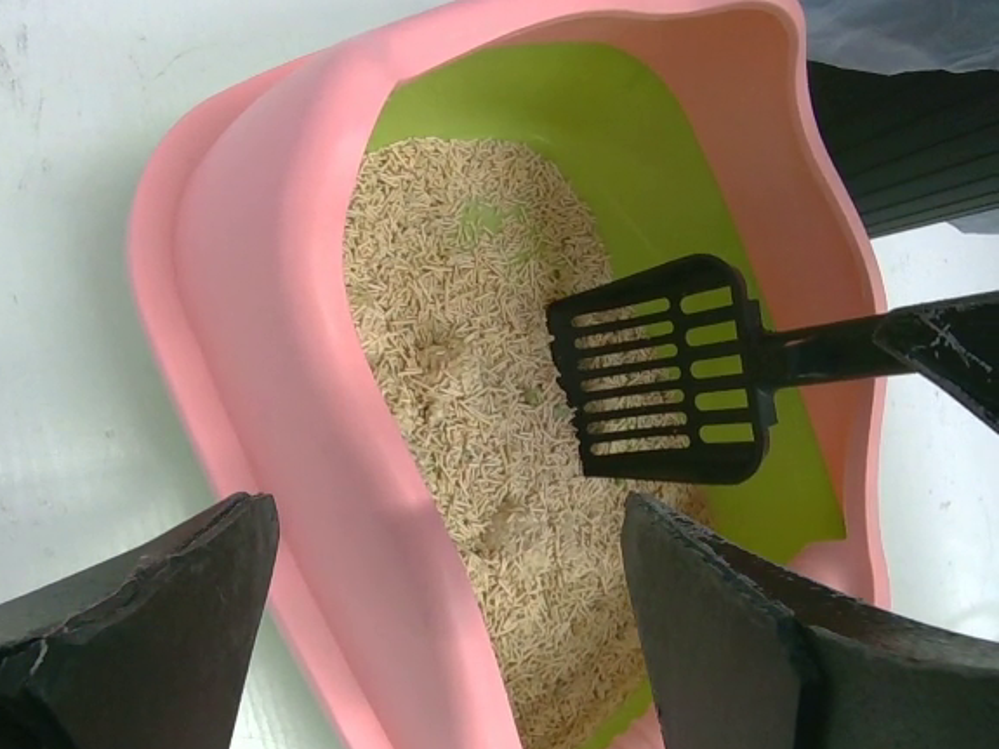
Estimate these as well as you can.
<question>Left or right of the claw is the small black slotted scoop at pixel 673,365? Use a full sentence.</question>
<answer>From the hand's current position, the small black slotted scoop at pixel 673,365 is to the right.</answer>
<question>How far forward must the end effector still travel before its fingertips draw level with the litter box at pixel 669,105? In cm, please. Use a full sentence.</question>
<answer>The approach-axis offset between the TCP and the litter box at pixel 669,105 is 23.1 centimeters.</answer>
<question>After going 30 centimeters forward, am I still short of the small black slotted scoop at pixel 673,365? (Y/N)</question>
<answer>N.</answer>
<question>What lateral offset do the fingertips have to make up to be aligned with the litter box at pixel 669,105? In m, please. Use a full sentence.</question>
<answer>The lateral shift required before the jaws line up with the litter box at pixel 669,105 is 0.101 meters to the right.</answer>
